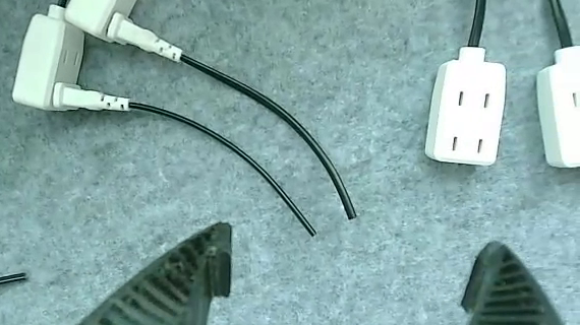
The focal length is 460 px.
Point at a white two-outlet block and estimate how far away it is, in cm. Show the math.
Position in the image: (468, 103)
Opposite edges: (459, 163), (475, 48)
Size in the image = √((475 - 459)² + (163 - 48)²) = 116 px
Actual size ≈ 5.6 cm
Distance from the camera = focal length × actual size / size in the image = 460 × 5.6 / 116 = 22.2 cm
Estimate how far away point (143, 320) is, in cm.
8.8
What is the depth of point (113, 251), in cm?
27.8
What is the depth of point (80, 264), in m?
0.28
